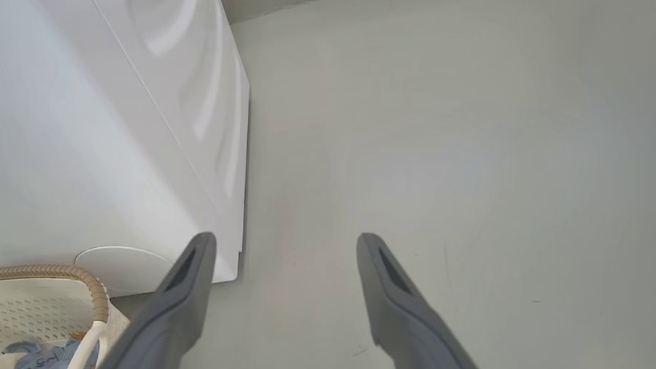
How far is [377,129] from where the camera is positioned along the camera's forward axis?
0.557m

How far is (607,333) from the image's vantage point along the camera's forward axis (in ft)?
1.120

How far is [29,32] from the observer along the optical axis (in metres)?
0.167

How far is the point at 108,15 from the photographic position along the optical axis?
215 mm

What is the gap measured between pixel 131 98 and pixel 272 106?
414 millimetres

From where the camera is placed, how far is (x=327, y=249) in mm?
433

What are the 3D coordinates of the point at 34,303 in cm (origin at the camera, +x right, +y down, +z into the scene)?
(-31.5, 12.9, 33.9)

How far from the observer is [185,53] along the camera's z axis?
0.348m

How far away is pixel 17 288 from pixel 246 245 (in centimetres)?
25.2

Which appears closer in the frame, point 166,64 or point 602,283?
point 166,64

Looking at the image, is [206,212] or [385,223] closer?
[206,212]

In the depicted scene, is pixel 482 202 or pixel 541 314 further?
pixel 482 202

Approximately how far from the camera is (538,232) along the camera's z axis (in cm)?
41.2

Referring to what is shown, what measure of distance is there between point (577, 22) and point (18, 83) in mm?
786

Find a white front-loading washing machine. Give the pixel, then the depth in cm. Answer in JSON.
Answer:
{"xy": [27, 69], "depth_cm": 18.1}

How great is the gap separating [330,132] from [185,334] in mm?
509

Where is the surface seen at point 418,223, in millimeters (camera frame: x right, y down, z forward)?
(104, 46, 439)

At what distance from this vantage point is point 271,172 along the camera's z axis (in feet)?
1.742
